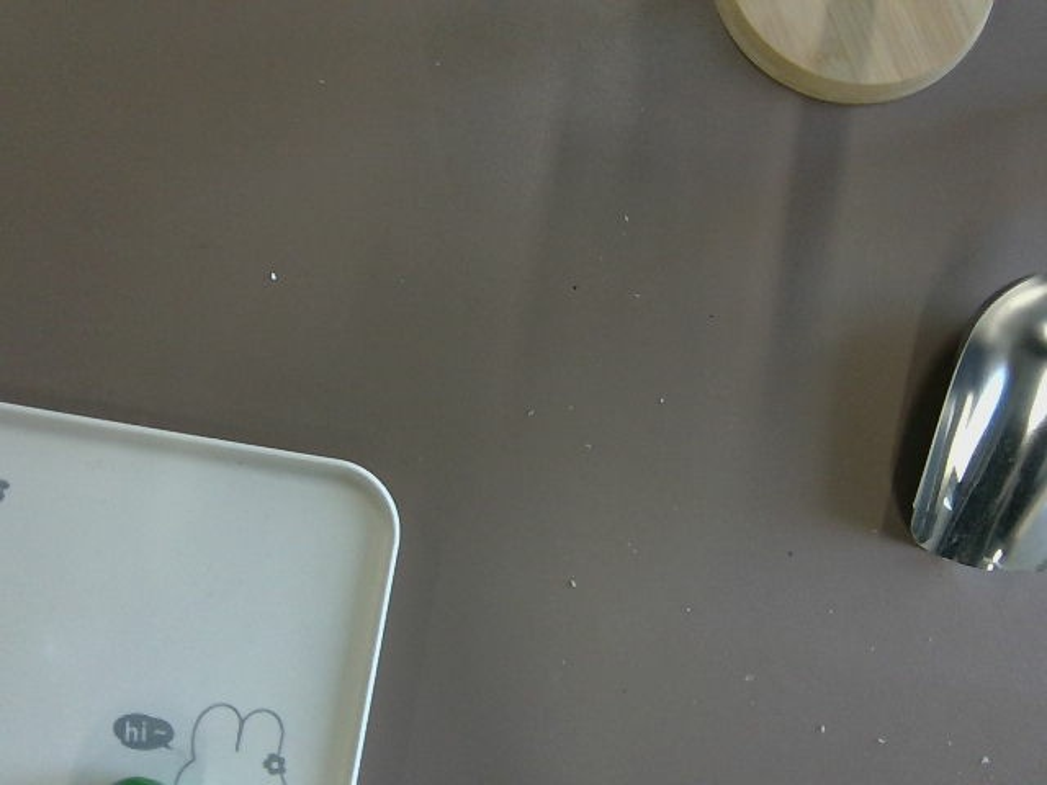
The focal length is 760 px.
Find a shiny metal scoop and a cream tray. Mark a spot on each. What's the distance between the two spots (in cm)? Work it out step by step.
Shiny metal scoop: pixel (990, 434), depth ≈ 35.6 cm
Cream tray: pixel (198, 556), depth ≈ 36.2 cm
Offset in the image plane ≈ 38.0 cm
Depth offset = 36.2 − 35.6 = 0.6 cm
Distance = √(offset in the image plane² + depth offset²) = √(38.0² + 0.6²) = 38.0 cm
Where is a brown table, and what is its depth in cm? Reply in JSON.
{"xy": [575, 246], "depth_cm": 38.0}
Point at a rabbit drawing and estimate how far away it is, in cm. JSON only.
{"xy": [228, 740], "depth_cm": 35.5}
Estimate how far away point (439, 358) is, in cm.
37.4
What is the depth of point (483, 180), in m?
0.38
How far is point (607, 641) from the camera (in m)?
0.36
